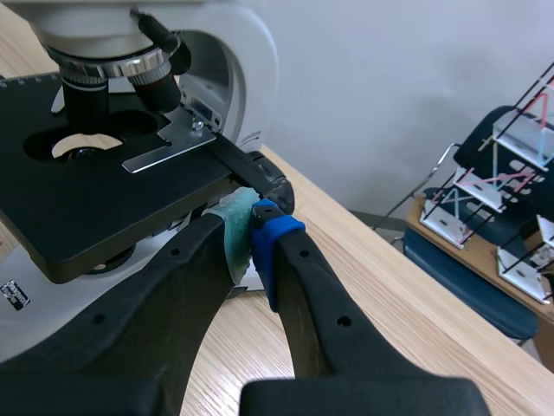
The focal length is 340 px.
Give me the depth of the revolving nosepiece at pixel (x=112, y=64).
15 cm or so.
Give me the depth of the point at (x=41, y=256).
14 cm or so.
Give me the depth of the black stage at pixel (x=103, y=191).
18 cm or so.
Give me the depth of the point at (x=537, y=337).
105 cm or so.
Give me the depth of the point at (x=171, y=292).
8 cm or so.
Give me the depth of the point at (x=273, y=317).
37 cm or so.
